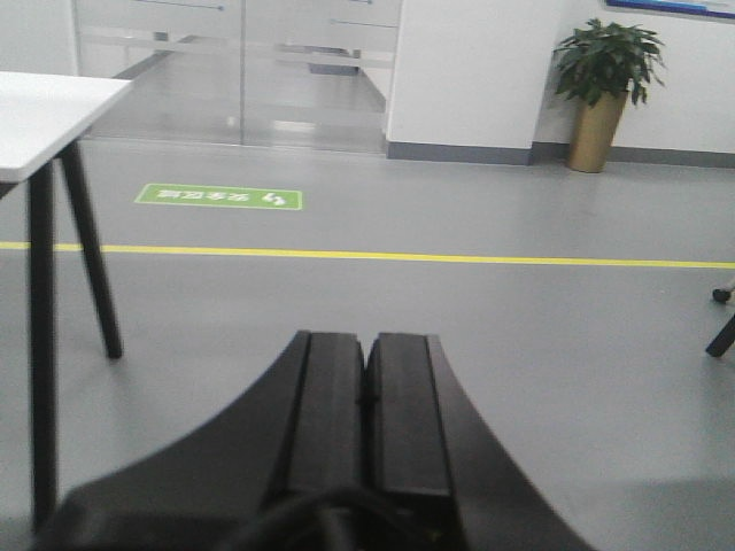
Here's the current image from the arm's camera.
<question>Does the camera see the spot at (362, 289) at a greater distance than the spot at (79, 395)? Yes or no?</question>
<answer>yes</answer>
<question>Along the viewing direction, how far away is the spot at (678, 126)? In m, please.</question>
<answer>3.95 m</answer>
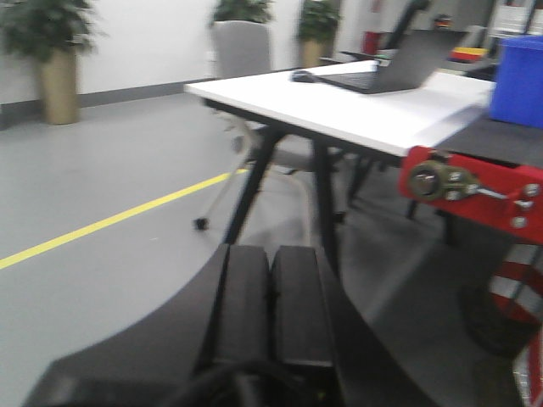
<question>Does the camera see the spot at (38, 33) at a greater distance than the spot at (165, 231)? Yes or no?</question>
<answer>yes</answer>
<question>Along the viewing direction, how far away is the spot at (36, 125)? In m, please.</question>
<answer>2.94 m</answer>
